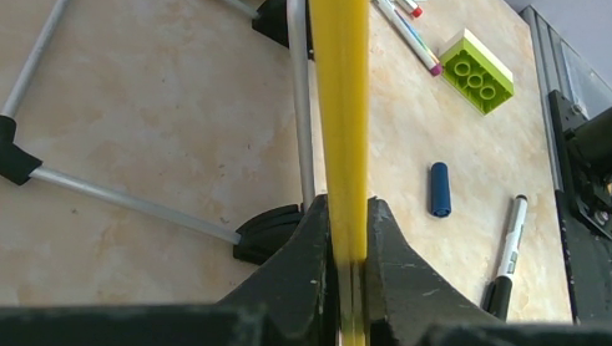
Tell me the distance from the camera to the surface at (308, 248). No need to be exact. Don't use digits. Answer: one hundred five millimetres
How much depth separates the surface at (254, 125) from the surface at (392, 24)? No need to be exact. Don't use digits. Answer: one hundred sixty-five millimetres
What's the distance from my viewpoint to the surface at (176, 61)? No need to be exact. Don't use digits. Answer: two hundred sixty-six millimetres
Which object lies further away from the lens, the surface at (105, 80) or the surface at (456, 115)? Answer: the surface at (456, 115)
Camera-to-surface at (439, 100) range? No need to be exact. Don't use digits. Answer: four hundred twenty-seven millimetres
